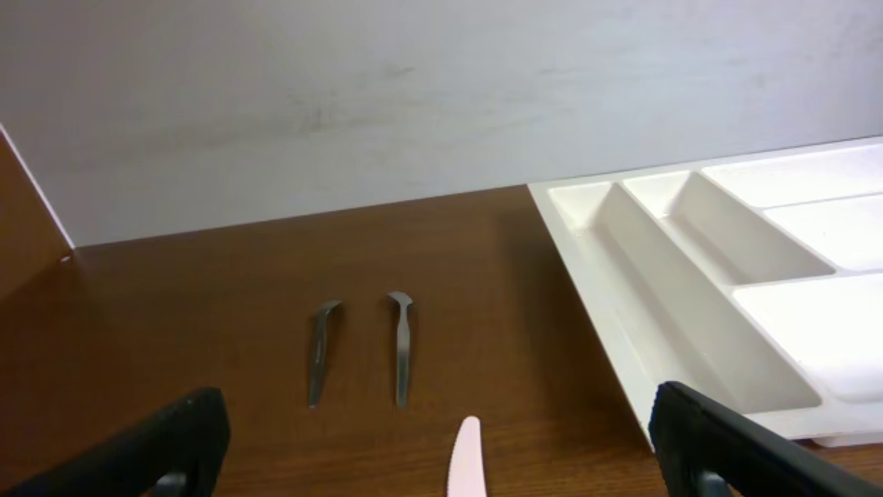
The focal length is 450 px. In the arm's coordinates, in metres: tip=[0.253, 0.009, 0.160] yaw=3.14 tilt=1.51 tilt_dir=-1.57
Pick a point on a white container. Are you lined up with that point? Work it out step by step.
White container: at (722, 250)
Spot straight below the gripper: below the picture
Offset right in the picture ≈ 0.239 m
Offset up in the picture ≈ 0.291 m
Picture right, in the arm's axes = (cos(yaw), sin(yaw)) = (cos(3.14), sin(3.14)) = (-1.000, 0.002)
Picture up, in the arm's axes = (-sin(yaw), cos(yaw)) = (-0.002, -1.000)
Move = offset right * picture right + offset up * picture up = 0.239 * (-1.000, 0.002) + 0.291 * (-0.002, -1.000) = (-0.240, -0.291) m
Goal = tip + move = (0.253, 0.009) + (-0.240, -0.291) = (0.013, -0.282) m
Length of the move = sqrt((-0.240)^2 + (-0.291)^2) = 0.377 m
Lined up (within 0.02 m)? 0.377 >= 0.02, so no
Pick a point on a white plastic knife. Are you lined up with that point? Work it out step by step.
White plastic knife: at (467, 467)
Spot straight below the gripper: below the picture
Offset right in the picture ≈ -0.007 m
Offset up in the picture ≈ 0.103 m
Picture right, in the arm's axes = (cos(yaw), sin(yaw)) = (cos(3.14), sin(3.14)) = (-1.000, 0.002)
Picture up, in the arm's axes = (-sin(yaw), cos(yaw)) = (-0.002, -1.000)
Move = offset right * picture right + offset up * picture up = -0.007 * (-1.000, 0.002) + 0.103 * (-0.002, -1.000) = (0.007, -0.103) m
Goal = tip + move = (0.253, 0.009) + (0.007, -0.103) = (0.260, -0.094) m
Length of the move = sqrt(0.007^2 + (-0.103)^2) = 0.103 m
Lined up (within 0.02 m)? 0.103 >= 0.02, so no
